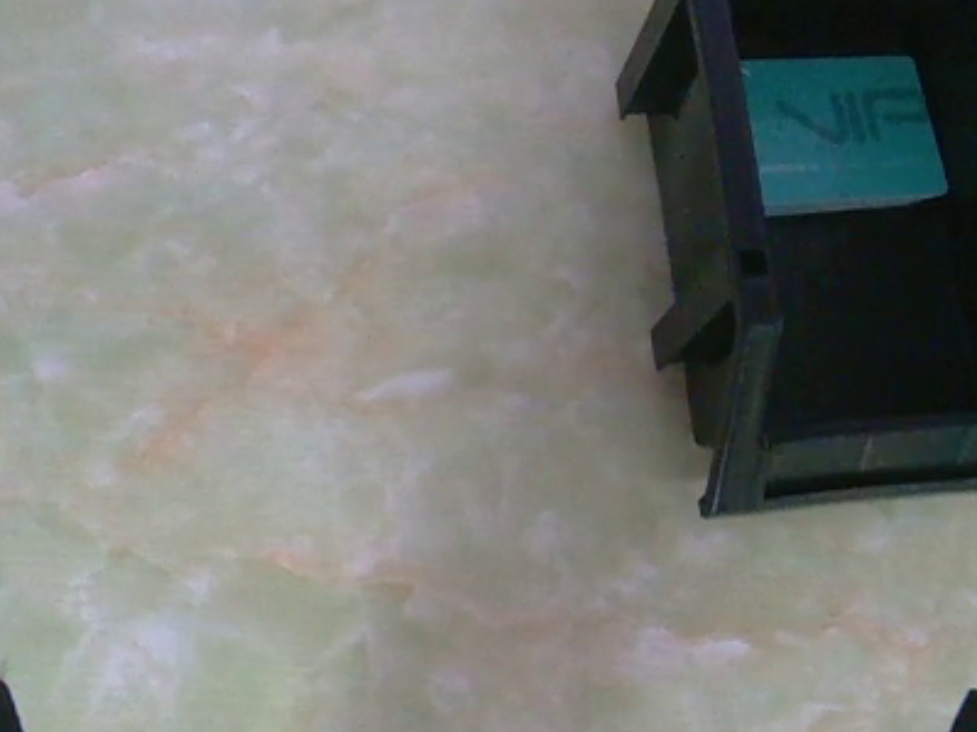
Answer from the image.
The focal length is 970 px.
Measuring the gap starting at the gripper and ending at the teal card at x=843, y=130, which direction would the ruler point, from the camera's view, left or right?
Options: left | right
right
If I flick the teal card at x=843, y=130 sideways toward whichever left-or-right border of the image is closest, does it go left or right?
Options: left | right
right
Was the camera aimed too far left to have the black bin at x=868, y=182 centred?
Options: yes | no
yes
